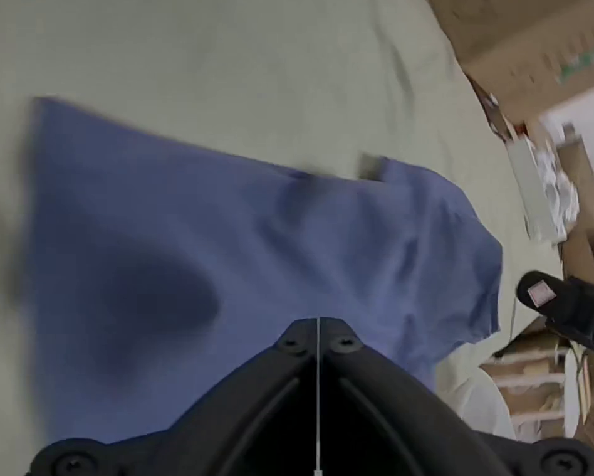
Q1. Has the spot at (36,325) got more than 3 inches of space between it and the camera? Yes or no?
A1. Yes

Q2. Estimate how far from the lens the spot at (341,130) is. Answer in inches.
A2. Roughly 11.3 inches

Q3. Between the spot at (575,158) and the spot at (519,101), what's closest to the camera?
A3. The spot at (519,101)

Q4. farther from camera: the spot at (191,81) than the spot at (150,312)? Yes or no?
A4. Yes

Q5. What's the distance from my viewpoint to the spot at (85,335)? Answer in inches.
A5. Roughly 5.2 inches

